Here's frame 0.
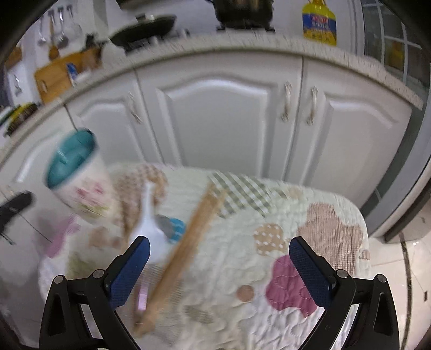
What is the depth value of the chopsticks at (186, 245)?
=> 21.1 cm
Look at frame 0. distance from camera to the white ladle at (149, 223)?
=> 22.0 cm
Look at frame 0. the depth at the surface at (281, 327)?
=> 13.0 cm
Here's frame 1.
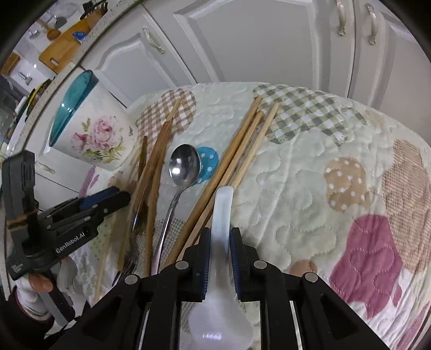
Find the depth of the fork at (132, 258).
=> 15.5 cm
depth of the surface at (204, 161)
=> 16.2 cm
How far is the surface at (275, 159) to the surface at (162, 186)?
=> 11.7 cm
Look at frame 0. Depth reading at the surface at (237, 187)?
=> 27.4 cm
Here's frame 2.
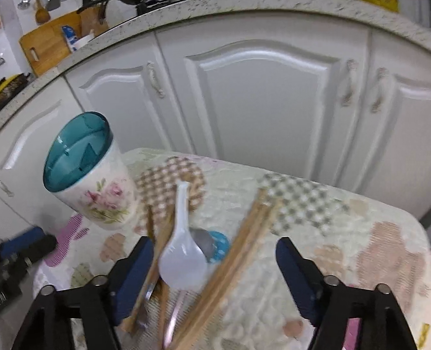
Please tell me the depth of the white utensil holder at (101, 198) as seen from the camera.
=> 21.5 cm
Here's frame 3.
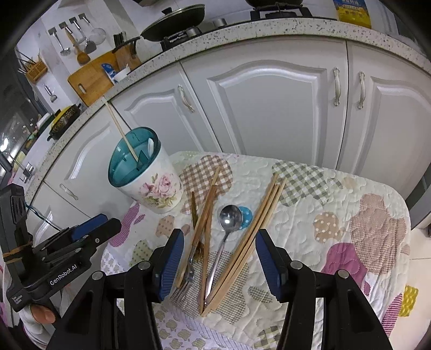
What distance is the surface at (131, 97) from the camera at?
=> 53.0 cm
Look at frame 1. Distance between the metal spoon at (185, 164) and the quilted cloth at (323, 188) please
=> 12.0 cm
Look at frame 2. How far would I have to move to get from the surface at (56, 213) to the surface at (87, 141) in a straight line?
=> 55.8 cm
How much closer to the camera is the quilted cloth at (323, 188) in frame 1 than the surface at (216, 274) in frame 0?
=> 7.2 cm
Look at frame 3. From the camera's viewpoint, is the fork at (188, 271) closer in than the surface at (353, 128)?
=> Yes
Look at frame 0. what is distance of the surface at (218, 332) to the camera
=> 13.5 cm
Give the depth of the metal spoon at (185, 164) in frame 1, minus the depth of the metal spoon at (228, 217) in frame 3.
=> -10.1 cm
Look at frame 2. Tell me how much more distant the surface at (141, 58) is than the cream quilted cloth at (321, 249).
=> 21.8 cm
